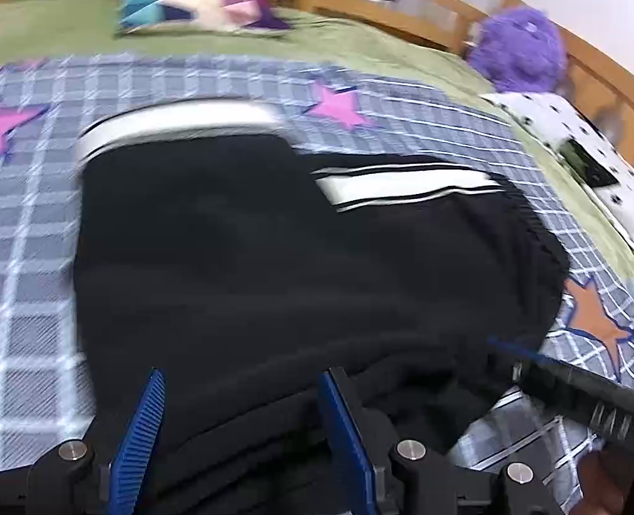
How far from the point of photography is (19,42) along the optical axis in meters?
0.489

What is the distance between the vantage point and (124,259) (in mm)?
186

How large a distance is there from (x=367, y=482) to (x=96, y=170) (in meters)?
0.246

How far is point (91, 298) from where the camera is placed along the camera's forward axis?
0.169 m

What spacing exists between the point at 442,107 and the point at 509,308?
437 millimetres

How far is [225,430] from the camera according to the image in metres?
0.123

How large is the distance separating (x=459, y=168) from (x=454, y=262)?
0.448 ft

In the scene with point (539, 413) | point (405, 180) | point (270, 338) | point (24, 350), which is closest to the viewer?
point (270, 338)

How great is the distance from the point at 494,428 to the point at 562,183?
2.463 ft

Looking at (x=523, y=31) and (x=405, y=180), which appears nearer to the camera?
(x=405, y=180)

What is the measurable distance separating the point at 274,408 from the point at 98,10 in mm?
932

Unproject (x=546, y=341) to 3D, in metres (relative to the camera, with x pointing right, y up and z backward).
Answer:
(0.239, -0.079, -0.338)

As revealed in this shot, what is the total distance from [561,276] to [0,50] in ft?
3.030

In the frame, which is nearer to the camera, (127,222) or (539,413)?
(127,222)

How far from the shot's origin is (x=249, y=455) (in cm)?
12.8

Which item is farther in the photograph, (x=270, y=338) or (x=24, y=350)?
(x=24, y=350)

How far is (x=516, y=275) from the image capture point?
359mm

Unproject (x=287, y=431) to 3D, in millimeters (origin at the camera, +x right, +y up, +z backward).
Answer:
(-9, -63, -131)

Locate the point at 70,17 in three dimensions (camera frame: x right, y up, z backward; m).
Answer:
(-0.504, 0.550, -0.599)

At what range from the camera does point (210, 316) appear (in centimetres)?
16.1

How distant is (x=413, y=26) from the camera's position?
120.7cm

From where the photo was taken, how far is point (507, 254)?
1.206 feet

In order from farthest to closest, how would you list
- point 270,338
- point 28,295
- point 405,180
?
point 405,180 > point 28,295 > point 270,338
